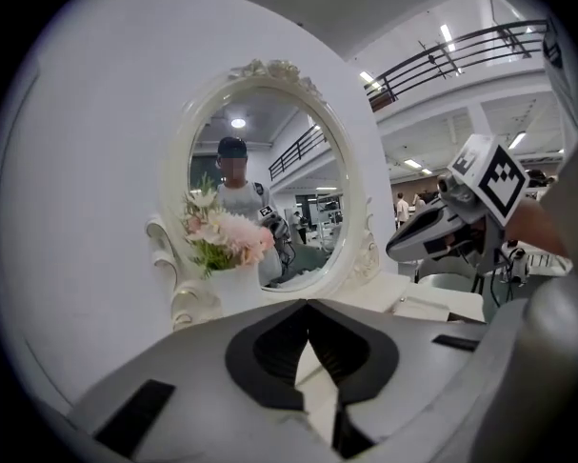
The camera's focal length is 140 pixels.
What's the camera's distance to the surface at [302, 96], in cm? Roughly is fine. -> 33
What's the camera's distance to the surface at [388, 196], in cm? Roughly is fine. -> 61
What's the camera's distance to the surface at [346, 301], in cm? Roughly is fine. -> 41
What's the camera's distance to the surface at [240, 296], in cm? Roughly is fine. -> 19
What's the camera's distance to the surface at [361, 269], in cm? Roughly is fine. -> 45
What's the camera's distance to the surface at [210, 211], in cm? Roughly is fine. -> 15
